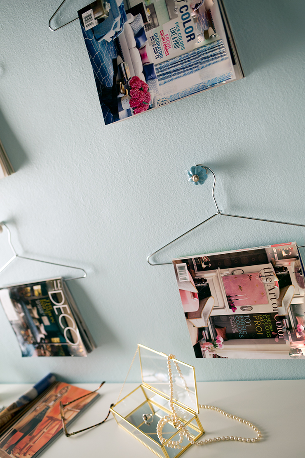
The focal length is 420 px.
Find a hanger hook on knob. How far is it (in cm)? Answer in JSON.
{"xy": [201, 178], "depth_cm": 73.3}
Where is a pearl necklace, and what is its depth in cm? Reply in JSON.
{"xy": [184, 428], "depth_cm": 73.1}
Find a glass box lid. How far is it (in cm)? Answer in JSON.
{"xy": [162, 378], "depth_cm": 82.8}
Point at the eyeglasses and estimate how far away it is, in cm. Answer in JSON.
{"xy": [71, 402], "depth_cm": 89.6}
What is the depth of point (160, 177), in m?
0.78
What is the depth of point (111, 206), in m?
0.84
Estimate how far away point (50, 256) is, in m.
0.93
